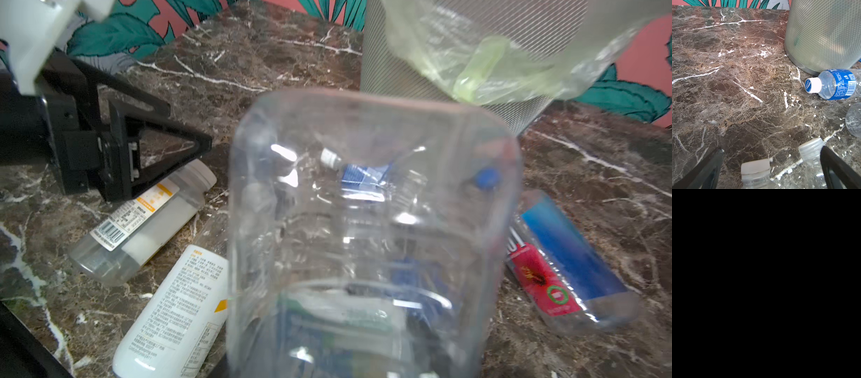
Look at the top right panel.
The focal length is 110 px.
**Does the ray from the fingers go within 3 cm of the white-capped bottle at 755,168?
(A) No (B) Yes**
(A)

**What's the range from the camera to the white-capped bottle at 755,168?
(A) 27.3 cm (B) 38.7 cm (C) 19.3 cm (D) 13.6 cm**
(D)

